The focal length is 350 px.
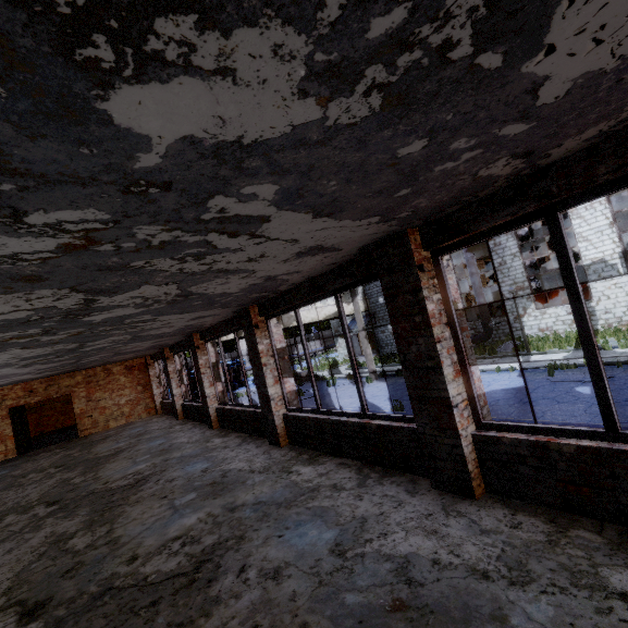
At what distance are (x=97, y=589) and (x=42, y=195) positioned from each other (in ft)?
14.6

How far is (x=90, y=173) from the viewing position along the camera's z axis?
1.60 meters

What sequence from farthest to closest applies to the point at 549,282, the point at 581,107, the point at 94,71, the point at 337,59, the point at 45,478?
the point at 549,282, the point at 45,478, the point at 581,107, the point at 337,59, the point at 94,71

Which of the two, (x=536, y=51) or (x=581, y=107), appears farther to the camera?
(x=581, y=107)

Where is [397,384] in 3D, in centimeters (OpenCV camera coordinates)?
(423, 361, 1776)

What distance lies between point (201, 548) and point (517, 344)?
1990 cm

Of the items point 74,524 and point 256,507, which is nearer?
point 256,507

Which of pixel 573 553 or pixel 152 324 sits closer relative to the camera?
pixel 573 553

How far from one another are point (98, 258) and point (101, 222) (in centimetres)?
70

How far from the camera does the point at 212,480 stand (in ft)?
21.4

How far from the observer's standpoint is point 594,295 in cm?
1897

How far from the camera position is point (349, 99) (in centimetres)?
154

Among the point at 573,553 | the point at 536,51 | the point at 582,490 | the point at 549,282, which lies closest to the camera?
the point at 536,51

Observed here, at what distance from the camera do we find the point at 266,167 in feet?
6.35

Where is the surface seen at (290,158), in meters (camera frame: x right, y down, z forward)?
(-0.13, -0.85, 1.91)

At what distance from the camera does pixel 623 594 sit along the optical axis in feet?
8.02

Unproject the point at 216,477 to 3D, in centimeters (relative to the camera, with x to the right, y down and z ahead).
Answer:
(-190, 316, 665)

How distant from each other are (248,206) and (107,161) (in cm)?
98

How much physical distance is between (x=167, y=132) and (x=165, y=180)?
400mm

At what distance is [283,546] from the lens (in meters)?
3.88

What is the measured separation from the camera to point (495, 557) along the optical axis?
9.96 feet

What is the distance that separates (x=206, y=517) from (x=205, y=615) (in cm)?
204

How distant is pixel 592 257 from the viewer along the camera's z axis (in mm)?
18797
